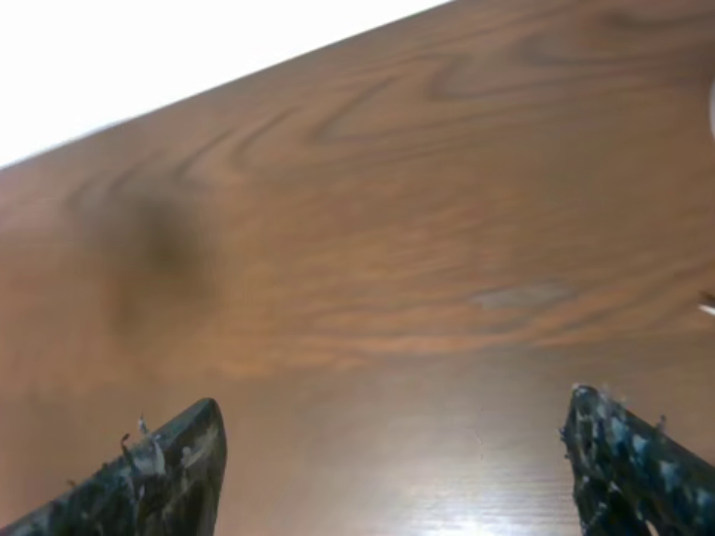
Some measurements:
[request] what depth is pixel (160, 356) at
[reply] 581 millimetres
[request] Determine whether pixel (231, 143) is located at a distance greater than 300 millimetres from the camera.
[reply] yes
[request] I'd like to know which is nearer the camera: pixel (206, 167) or pixel (388, 244).
[reply] pixel (388, 244)
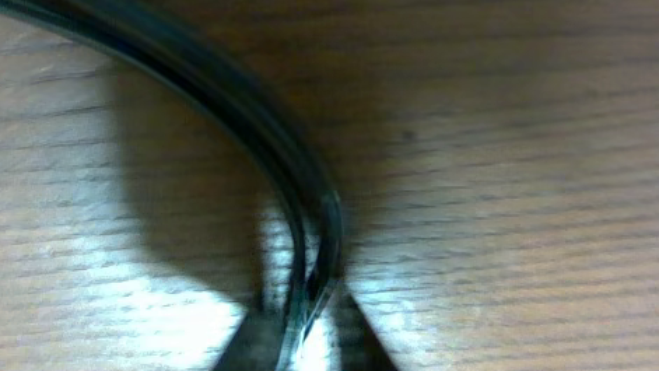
[request] what depth is pixel (637, 139) at
[reply] 88 millimetres
[request] Determine whether pixel (183, 223) is located at a distance greater than 100 millimetres from the camera.
[reply] no
[request] I'd like to know which is nearer the camera: pixel (546, 34) or pixel (196, 363).
[reply] pixel (546, 34)
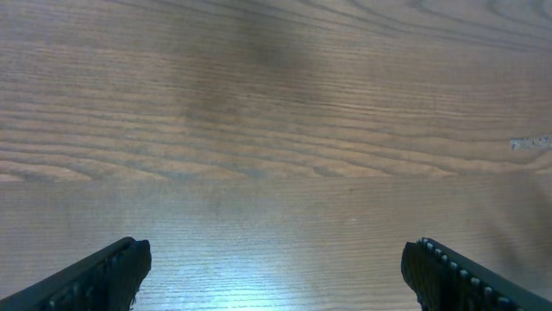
[request] what depth is pixel (61, 287) at
[reply] 60 millimetres
[request] Determine whether pixel (89, 18) is located at a distance greater than 200 millimetres from the camera.
[reply] yes
[request] I'd like to know which is nearer the camera: pixel (467, 70) or pixel (40, 45).
[reply] pixel (40, 45)
